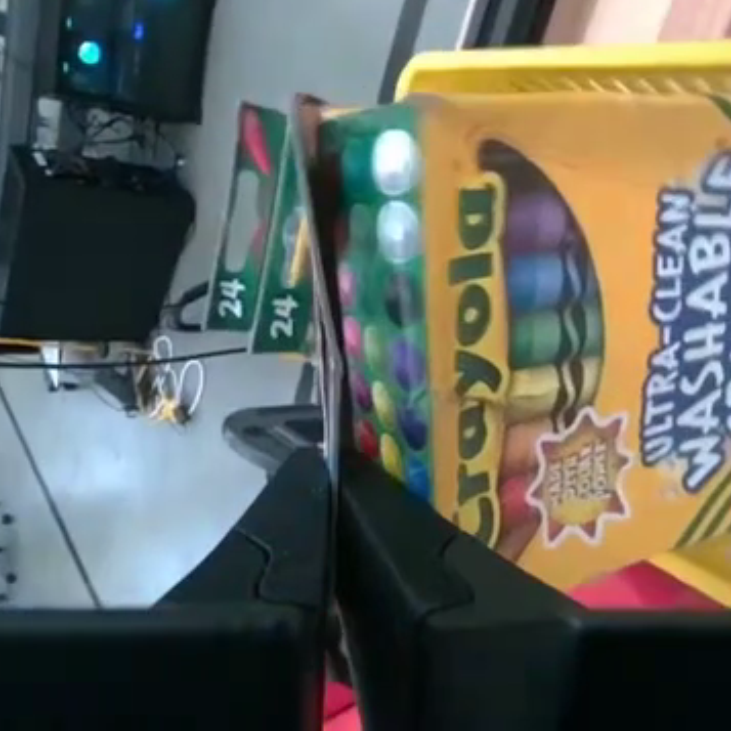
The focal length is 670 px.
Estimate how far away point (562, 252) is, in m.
0.10
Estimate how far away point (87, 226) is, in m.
2.07
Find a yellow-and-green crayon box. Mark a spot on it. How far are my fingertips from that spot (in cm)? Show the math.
Where the fingertips would meet: pixel (329, 484), depth ≈ 11.0 cm
Yellow-and-green crayon box: pixel (623, 252), depth ≈ 10.3 cm
Ahead = object depth - fingertip depth = 10.3 - 11.0 = -0.7 cm
Right of the fingertips ≈ 4.6 cm
Down from the fingertips ≈ -3.7 cm
Distance = sqrt(ahead^2 + right^2 + down^2) = sqrt((-0.7)^2 + 4.6^2 + (-3.7)^2) = 5.9 cm
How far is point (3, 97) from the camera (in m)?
2.23
